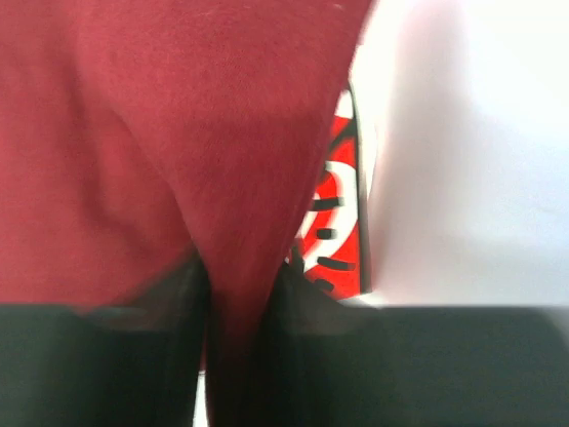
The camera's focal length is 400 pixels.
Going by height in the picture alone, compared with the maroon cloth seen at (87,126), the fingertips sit lower.
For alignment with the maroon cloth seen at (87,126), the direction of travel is left.
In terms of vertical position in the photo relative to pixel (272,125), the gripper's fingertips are further down.
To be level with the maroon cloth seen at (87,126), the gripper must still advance 5.2 cm.
